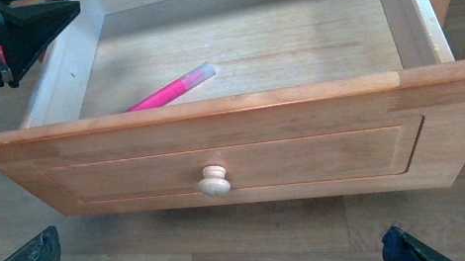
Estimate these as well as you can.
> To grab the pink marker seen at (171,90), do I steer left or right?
left
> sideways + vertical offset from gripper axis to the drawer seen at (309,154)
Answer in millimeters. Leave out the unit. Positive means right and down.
85, 78
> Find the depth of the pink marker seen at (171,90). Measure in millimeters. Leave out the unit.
414
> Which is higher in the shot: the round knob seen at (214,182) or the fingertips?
the round knob seen at (214,182)
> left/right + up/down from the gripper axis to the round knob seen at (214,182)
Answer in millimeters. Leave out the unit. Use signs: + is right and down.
16, 102
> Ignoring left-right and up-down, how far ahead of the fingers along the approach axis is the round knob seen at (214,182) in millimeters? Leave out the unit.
171
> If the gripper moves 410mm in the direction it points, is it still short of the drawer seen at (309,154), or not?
no
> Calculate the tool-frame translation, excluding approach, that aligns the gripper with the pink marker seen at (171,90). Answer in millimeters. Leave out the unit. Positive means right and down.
-19, 85
